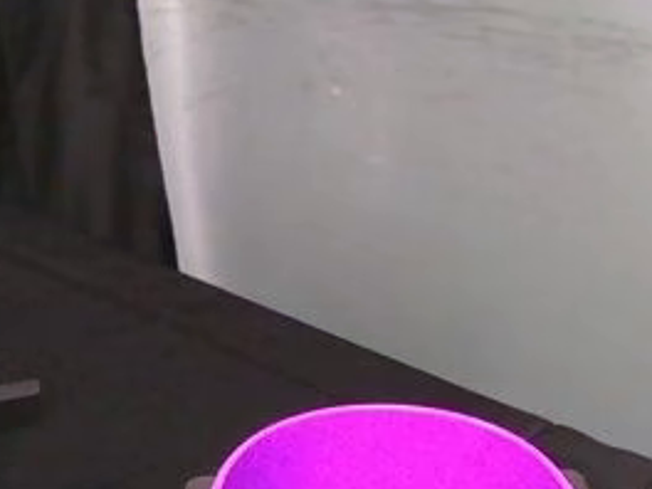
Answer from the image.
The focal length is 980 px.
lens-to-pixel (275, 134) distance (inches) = 40.8
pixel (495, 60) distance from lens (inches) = 32.6
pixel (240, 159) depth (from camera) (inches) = 42.7
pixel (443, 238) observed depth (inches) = 36.6
